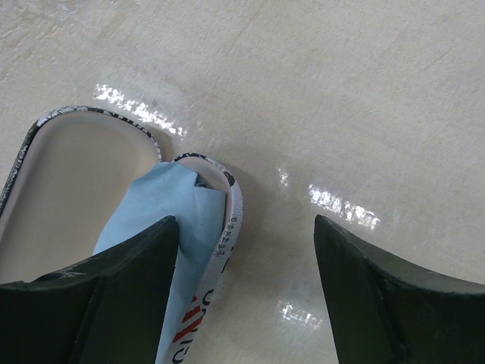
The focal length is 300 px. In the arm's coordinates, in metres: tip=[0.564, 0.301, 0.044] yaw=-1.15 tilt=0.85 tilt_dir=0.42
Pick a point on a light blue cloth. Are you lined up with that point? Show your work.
Light blue cloth: at (170, 189)
Going straight down, the gripper lands at: (245, 222)
Offset right in the image ≈ -0.038 m
Offset up in the image ≈ 0.016 m
Image right, in the arm's axes = (cos(yaw), sin(yaw)) = (cos(-1.15), sin(-1.15)) = (0.408, -0.913)
Image up, in the arm's axes = (-sin(yaw), cos(yaw)) = (0.913, 0.408)
Move = offset right · image right + offset up · image up = -0.038 · (0.408, -0.913) + 0.016 · (0.913, 0.408) = (-0.001, 0.041) m
Target = tip + move = (0.564, 0.301) + (-0.001, 0.041) = (0.563, 0.342) m
Distance to move = √((-0.001)² + 0.041²) = 0.041 m
Lined up (within 0.02 m)? 0.041 ≥ 0.02, so no
